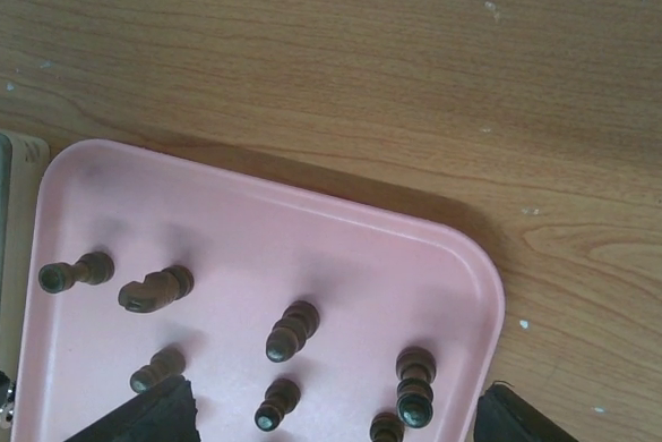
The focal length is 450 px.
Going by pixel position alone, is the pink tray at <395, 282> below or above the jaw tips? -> In the picture, the pink tray at <395, 282> is above the jaw tips.
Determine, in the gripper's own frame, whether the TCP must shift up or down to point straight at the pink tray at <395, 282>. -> Move down.
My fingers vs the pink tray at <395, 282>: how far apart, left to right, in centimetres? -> Should be 2.4 centimetres right.
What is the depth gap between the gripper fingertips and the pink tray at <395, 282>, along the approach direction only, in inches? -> 3.9 inches.
